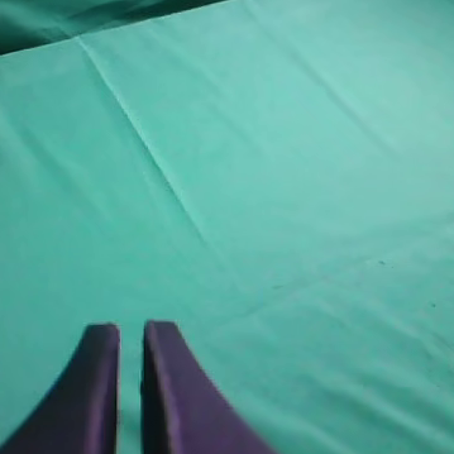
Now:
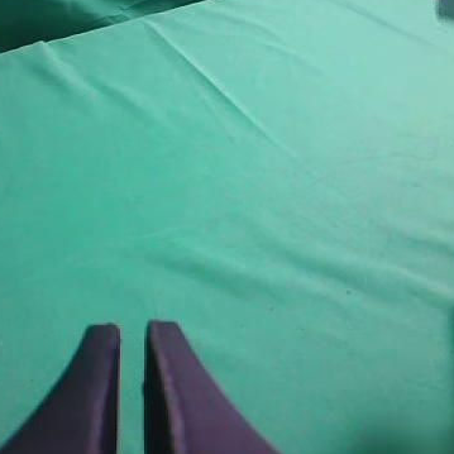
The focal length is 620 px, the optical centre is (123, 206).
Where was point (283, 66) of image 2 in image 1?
[225, 139]
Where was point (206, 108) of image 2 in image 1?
[146, 193]
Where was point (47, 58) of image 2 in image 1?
out of view
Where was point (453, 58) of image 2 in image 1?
[386, 150]
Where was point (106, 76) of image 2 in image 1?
[40, 130]
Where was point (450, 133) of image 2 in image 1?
[376, 256]
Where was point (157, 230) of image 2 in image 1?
hidden
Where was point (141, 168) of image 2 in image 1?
[77, 277]
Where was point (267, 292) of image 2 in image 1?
out of view
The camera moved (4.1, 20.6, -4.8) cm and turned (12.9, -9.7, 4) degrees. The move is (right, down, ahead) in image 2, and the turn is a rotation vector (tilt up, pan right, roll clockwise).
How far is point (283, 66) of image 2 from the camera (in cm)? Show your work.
In image 1: (225, 139)
Lens distortion: small
With the camera's turn undone = (225, 139) rotated by (-12.9, 9.7, -4) degrees = (337, 268)
Shift in y = 268 - 66 = 202 px
Pixels from centre = 268 - 206 = 62 px
Depth = (focal length × move down - pixels from centre × move ahead) / shift = (620 × 20.6 - 62 × (-4.8)) / 202 = (12772 - (-297.6)) / 202 = 13069.6 / 202 = 64.7 cm
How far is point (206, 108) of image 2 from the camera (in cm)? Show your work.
In image 1: (146, 193)
Lens distortion: small
With the camera's turn undone = (146, 193) rotated by (-12.9, 9.7, -4) degrees = (259, 330)
Shift in y = 330 - 108 = 222 px
Pixels from centre = 330 - 206 = 124 px
Depth = (focal length × move down - pixels from centre × move ahead) / shift = (620 × 20.6 - 124 × (-4.8)) / 222 = (12772 - (-595.2)) / 222 = 13367.2 / 222 = 60.2 cm
